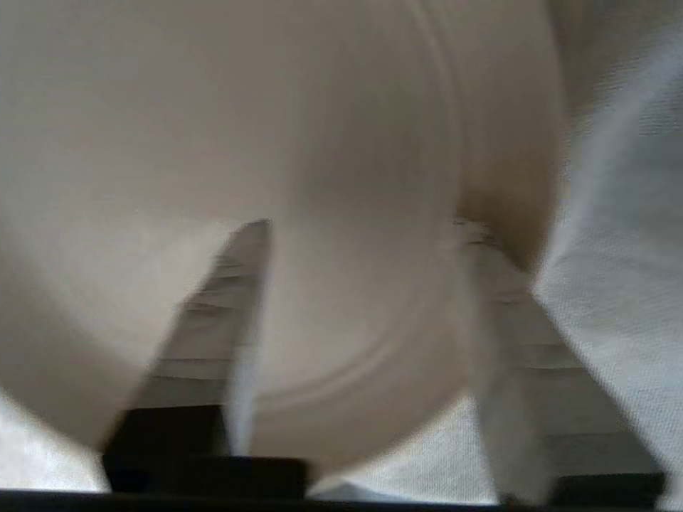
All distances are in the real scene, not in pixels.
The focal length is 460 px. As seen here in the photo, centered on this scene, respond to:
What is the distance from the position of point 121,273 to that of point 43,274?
29 mm

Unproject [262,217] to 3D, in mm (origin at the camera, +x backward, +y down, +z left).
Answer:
(-144, -12, 25)

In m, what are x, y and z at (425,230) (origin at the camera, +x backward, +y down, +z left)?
(-0.136, -0.007, -0.025)

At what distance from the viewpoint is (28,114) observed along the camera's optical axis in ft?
0.47

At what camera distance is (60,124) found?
0.469 feet

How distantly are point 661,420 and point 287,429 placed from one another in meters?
0.12

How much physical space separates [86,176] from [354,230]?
9.1 centimetres

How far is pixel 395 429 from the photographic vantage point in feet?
0.47

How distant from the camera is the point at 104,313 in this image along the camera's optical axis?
0.534 ft

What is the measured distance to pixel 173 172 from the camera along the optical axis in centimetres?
14.4

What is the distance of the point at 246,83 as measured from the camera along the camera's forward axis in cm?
13.0

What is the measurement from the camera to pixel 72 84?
0.14 m

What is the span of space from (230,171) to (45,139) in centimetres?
6.3

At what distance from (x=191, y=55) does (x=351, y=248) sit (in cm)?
7.3

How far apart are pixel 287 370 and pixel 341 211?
0.188 ft

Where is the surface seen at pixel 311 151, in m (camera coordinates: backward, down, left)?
(-0.135, -0.031, 0.009)

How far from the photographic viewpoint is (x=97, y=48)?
0.432 ft

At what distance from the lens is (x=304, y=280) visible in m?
0.15
